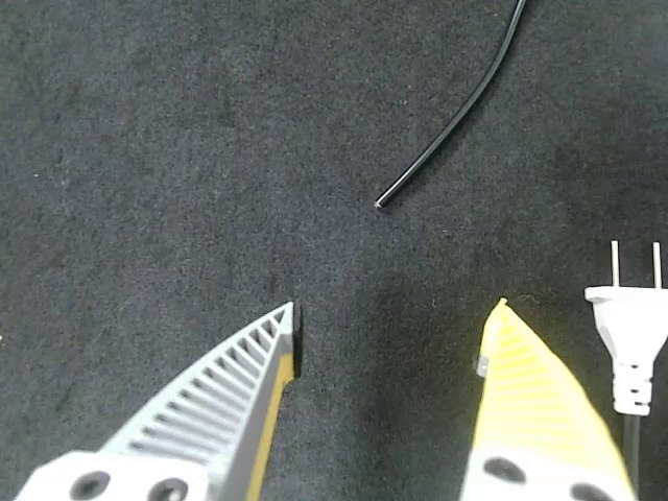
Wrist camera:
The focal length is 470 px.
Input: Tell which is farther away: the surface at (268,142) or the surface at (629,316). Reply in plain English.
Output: The more distant is the surface at (268,142).
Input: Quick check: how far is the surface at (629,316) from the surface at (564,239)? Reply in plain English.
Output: Estimated: 3.1 cm.
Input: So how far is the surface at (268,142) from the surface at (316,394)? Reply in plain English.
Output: Around 9.2 cm, point to point.
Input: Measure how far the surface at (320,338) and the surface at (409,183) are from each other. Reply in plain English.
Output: About 6.3 cm apart.
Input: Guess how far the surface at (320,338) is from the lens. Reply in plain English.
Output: It's about 16.2 cm away.
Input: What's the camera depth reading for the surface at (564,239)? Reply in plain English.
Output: I'd say 16.0 cm.
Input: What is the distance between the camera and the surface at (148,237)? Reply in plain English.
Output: It's about 17.5 cm away.
